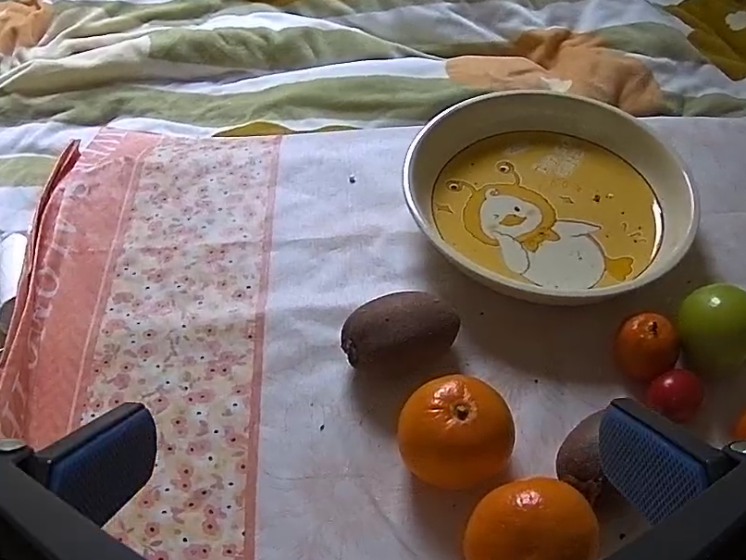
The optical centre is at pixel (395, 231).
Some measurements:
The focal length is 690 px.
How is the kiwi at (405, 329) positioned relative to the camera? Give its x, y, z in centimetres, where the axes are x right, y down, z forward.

(1.5, 4.2, 36.7)

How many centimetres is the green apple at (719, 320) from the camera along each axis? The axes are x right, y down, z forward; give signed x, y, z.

(19.0, 3.9, 34.9)

